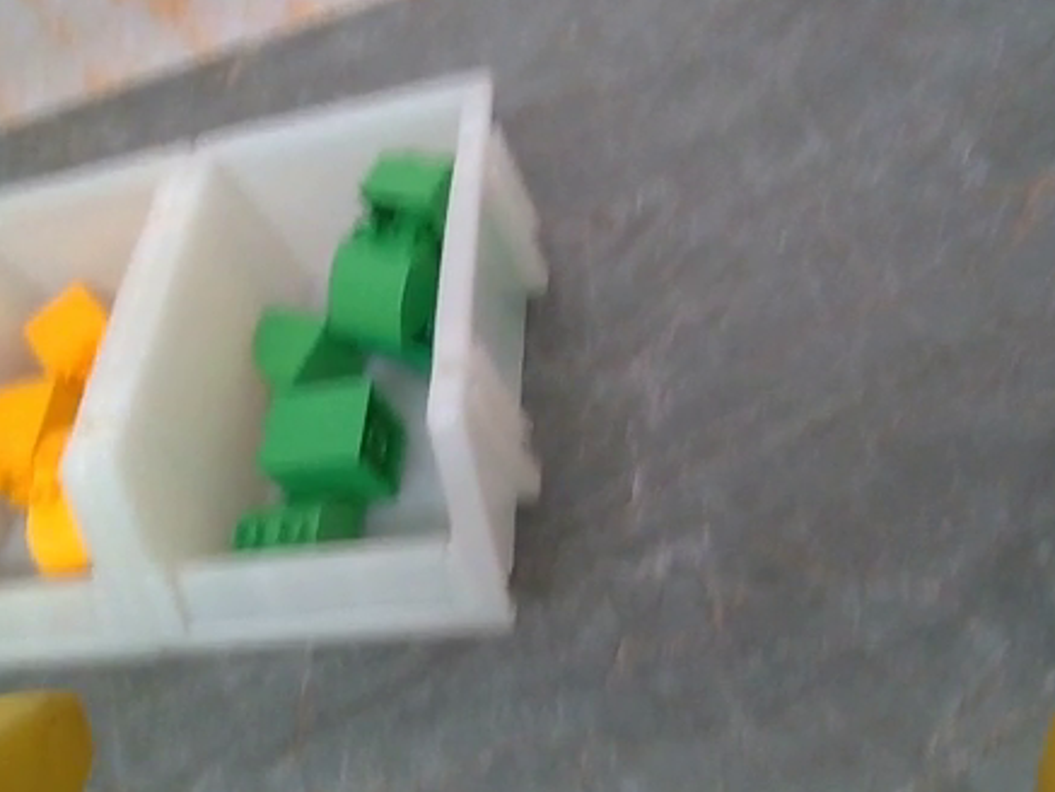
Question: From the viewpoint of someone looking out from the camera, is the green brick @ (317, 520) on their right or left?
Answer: left

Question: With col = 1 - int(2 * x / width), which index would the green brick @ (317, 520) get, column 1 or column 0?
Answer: column 1

